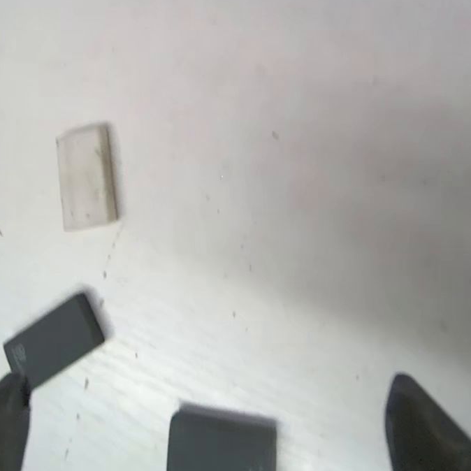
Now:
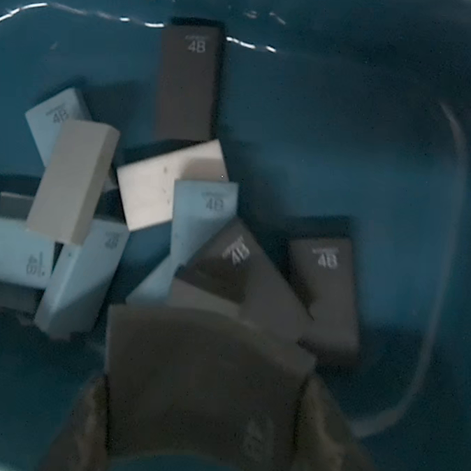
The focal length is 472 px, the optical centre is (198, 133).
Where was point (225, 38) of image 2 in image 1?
out of view
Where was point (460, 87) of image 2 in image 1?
out of view
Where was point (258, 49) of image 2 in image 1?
out of view
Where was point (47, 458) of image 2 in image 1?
on the gripper
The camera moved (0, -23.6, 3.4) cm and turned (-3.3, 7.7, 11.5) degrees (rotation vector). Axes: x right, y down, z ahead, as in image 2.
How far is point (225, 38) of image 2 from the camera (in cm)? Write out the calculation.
In image 1: out of view, so can't triangulate
Estimated depth ≈ 20.0 cm
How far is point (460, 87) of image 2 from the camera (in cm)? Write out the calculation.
In image 1: out of view, so can't triangulate
Estimated depth ≈ 17.5 cm
